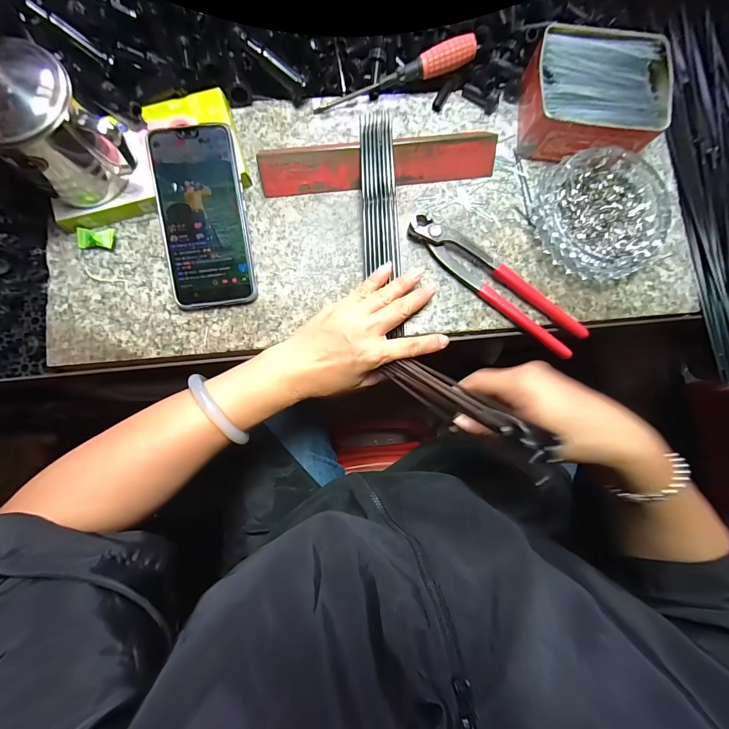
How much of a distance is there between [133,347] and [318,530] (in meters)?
0.238

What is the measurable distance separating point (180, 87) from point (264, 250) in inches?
6.64

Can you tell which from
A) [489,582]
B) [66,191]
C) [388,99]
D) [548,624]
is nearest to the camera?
[548,624]

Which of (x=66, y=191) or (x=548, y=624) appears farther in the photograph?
(x=66, y=191)

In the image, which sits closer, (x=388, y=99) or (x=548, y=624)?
(x=548, y=624)

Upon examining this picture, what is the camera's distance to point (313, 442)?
1.521 feet

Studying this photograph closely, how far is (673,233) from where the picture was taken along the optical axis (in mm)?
346

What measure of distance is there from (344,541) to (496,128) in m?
0.426

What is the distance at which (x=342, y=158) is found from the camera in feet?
1.048

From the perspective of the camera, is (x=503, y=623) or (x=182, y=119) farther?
(x=182, y=119)

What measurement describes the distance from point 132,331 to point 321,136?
0.886 feet

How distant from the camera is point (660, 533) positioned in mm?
273

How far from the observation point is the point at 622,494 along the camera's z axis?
25.5 centimetres

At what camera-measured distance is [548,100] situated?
30.5cm

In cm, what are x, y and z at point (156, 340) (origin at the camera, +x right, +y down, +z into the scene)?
(-19.5, -2.3, 31.1)

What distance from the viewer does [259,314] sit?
0.318 metres

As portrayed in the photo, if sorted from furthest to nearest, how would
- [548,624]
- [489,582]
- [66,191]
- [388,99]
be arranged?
[388,99]
[66,191]
[489,582]
[548,624]

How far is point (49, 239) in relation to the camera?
0.320 m

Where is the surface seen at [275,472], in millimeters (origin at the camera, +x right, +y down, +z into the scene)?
(-115, 139, 428)

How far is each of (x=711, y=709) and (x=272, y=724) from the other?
0.748ft

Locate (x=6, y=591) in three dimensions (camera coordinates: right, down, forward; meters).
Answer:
(-0.187, 0.118, 0.173)

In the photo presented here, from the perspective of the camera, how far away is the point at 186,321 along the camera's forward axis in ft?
1.032

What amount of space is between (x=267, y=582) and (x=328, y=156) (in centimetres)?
35.5
